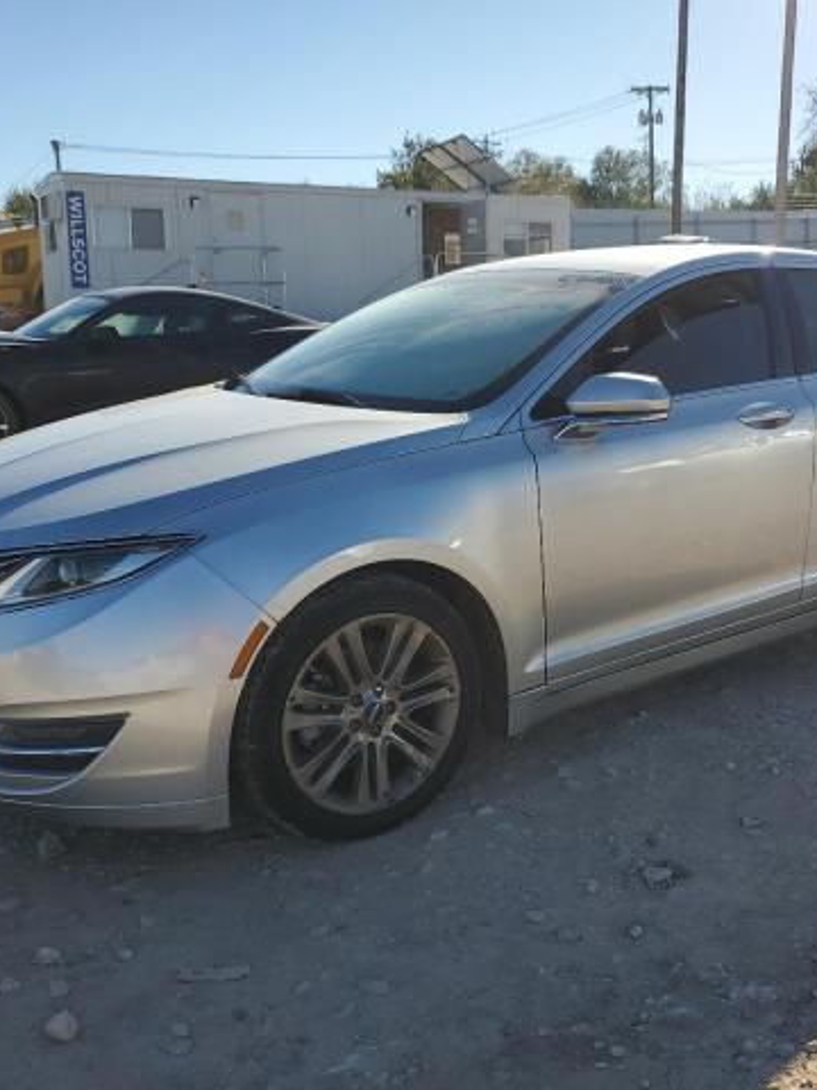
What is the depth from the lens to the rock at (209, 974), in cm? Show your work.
Edge pixels: (176, 977), (250, 973)
Actual span across the view ≈ 17.1 cm
Span in pixels = sqrt((250 - 176)^2 + (977 - 973)^2) = 74 px
Focal length ≈ 1240 px
Depth = focal length * actual span / span in pixels = 1240 * 17.1 / 74 = 286.5 cm
